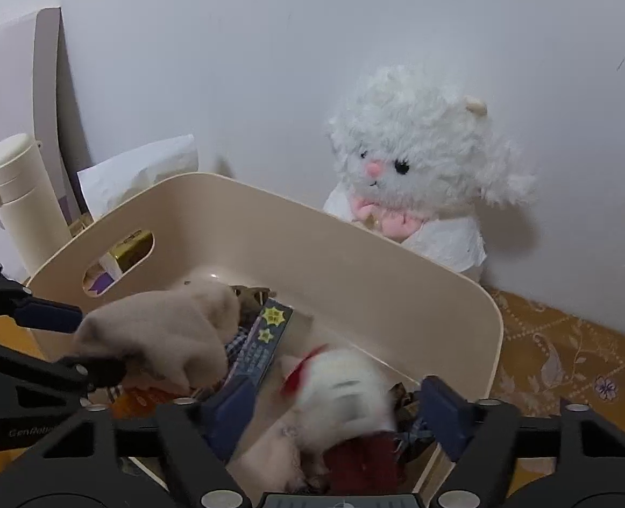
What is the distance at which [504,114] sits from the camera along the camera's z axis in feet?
1.00

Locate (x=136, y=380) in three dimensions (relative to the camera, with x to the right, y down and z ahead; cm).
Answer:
(-10.8, 7.4, 21.8)

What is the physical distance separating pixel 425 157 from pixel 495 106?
0.364ft

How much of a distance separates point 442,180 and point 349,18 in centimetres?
17.6

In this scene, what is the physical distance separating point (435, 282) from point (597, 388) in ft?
0.76

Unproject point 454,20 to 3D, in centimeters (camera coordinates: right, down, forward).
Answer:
(11.2, -19.5, 27.6)

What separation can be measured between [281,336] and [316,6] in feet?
0.96

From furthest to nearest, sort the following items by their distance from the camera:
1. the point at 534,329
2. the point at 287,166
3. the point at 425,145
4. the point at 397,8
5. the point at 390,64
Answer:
the point at 287,166, the point at 534,329, the point at 390,64, the point at 397,8, the point at 425,145

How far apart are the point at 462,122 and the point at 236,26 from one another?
253mm

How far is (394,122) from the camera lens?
0.26 metres

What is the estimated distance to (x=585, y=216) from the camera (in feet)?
1.05

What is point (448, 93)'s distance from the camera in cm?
25.3

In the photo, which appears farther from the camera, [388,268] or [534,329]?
[534,329]

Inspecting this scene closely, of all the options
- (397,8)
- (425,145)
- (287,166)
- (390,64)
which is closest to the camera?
(425,145)

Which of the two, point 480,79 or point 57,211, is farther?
point 57,211

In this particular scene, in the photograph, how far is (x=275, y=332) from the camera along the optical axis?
318 mm

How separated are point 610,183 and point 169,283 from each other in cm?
43.5

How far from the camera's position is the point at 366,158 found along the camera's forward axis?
0.940ft

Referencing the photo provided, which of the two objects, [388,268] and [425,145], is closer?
[425,145]

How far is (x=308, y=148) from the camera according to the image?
0.42 metres

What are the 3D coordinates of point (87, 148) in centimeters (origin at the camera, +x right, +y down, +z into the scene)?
(-37.4, -18.0, 57.5)

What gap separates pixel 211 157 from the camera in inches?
18.93

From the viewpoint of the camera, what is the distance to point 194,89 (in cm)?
42.6
